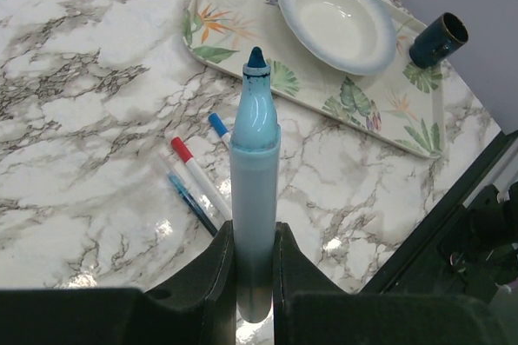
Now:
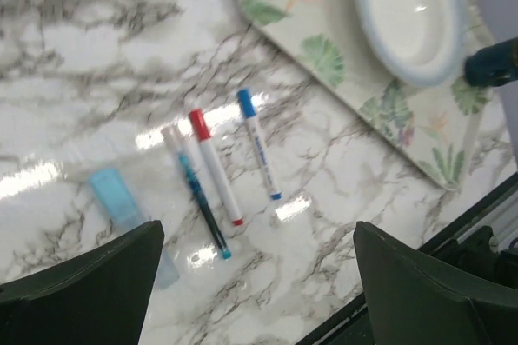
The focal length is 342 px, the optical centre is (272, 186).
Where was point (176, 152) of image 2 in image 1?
[166, 175]
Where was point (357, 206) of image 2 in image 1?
[347, 191]
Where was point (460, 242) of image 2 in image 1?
[466, 205]
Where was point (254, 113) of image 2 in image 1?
[226, 131]
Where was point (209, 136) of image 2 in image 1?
[192, 157]
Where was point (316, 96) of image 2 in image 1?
[279, 106]
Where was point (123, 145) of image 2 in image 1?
[120, 179]
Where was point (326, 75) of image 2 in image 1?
[282, 88]
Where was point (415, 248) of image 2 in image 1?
[421, 218]
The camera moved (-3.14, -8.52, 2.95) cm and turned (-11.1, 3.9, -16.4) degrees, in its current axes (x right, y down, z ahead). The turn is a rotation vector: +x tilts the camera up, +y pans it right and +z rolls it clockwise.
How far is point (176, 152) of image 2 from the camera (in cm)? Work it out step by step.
Same point in image 1: (166, 175)
Lens distortion: small
Without the rotation = (166, 175) rotated by (11.1, -3.9, 16.4) degrees = (154, 72)
Parallax in y = 72 - 152 = -80 px
Pixels from centre = 72 - 186 = -114 px
Depth = (focal length * move down - pixels from centre * move ahead) / parallax = (342 * (-8.52) - (-114) * 2.95) / (-80) = (-2913.84 - (-336.3)) / (-80) = -2577.54 / (-80) = 32.2 cm
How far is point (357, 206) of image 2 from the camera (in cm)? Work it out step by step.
Same point in image 1: (347, 191)
Lens distortion: small
Without the rotation = (347, 191) rotated by (11.1, -3.9, 16.4) degrees = (329, 143)
Parallax in y = 143 - 206 = -63 px
Pixels from centre = 143 - 186 = -43 px
Depth = (focal length * move down - pixels from centre * move ahead) / parallax = (342 * (-8.52) - (-43) * 2.95) / (-63) = (-2913.84 - (-126.85)) / (-63) = -2786.99 / (-63) = 44.2 cm
